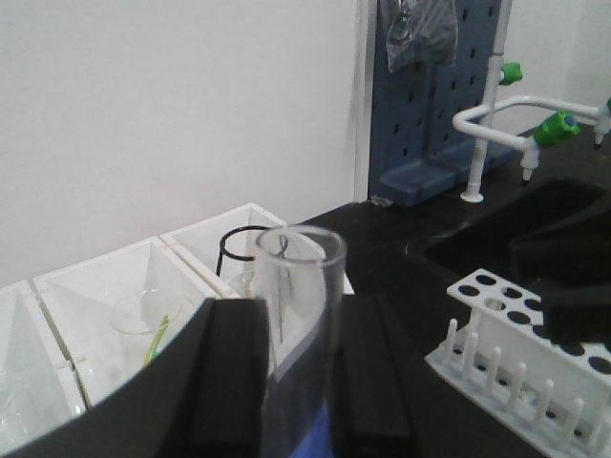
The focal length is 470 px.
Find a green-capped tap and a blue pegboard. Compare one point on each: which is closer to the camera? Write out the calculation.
Green-capped tap: pixel (558, 128), depth ~ 66.5 cm
Blue pegboard: pixel (421, 156), depth ~ 102.3 cm
Compare the depths: 66.5 < 102.3
Closer: green-capped tap
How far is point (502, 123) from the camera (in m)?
1.271
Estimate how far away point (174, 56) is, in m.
0.633
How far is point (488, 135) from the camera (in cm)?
76.8
